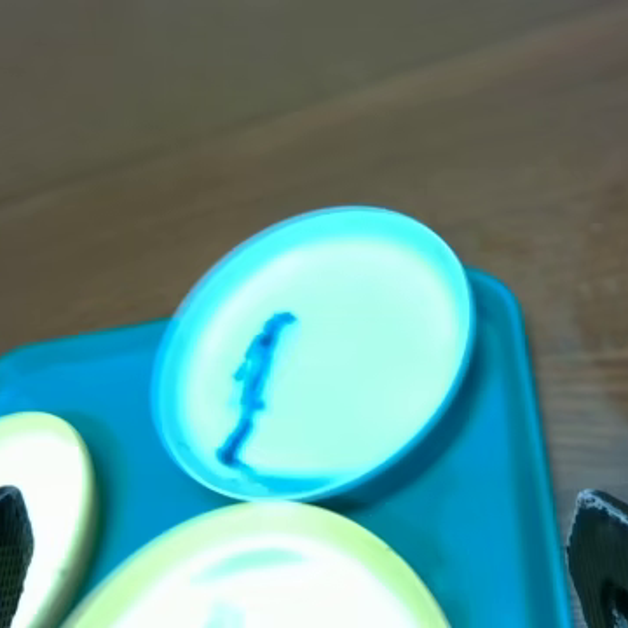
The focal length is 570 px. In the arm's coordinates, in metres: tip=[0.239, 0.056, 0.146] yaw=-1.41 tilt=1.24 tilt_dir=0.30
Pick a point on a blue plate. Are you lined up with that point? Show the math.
Blue plate: at (320, 349)
Going straight down, the gripper lands: below the image
Offset right in the image ≈ -0.048 m
Offset up in the image ≈ 0.174 m
Image right, in the arm's axes = (cos(yaw), sin(yaw)) = (cos(-1.41), sin(-1.41)) = (0.160, -0.987)
Image up, in the arm's axes = (-sin(yaw), cos(yaw)) = (0.987, 0.160)
Move = offset right × image right + offset up × image up = -0.048 × (0.160, -0.987) + 0.174 × (0.987, 0.160) = (0.164, 0.075) m
Target = tip + move = (0.239, 0.056) + (0.164, 0.075) = (0.403, 0.131) m
Length of the move = √(0.164² + 0.075²) = 0.180 m
Lined up (within 0.02 m)? 0.180 ≥ 0.02, so no
